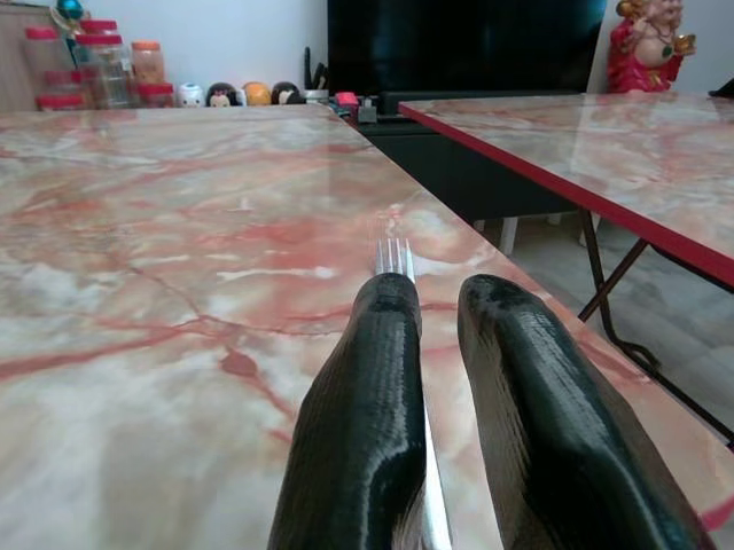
Q1. What's the distance to the tines @ column 396, row 253 from the camera position?
A1. 33.3 cm

Q2. What is the depth value of the point at column 451, row 215?
A2. 39.8 cm

Q3. Compute the depth of the point at column 673, row 433 in camera coordinates.
A3. 19.2 cm

Q4. Distance between the tines @ column 396, row 253 and the point at column 64, row 367 please
A4. 20.8 cm

Q5. dist the point at column 161, row 419 to the point at column 220, row 399?
A5. 2.5 cm

Q6. In this picture, how far from the camera is the point at column 64, row 367?
A6. 22.1 cm

Q7. How far away does the point at column 161, row 419 sit from the point where this was shot?
A7. 19.2 cm

Q8. distance from camera to the point at column 75, row 380?
A8. 21.2 cm

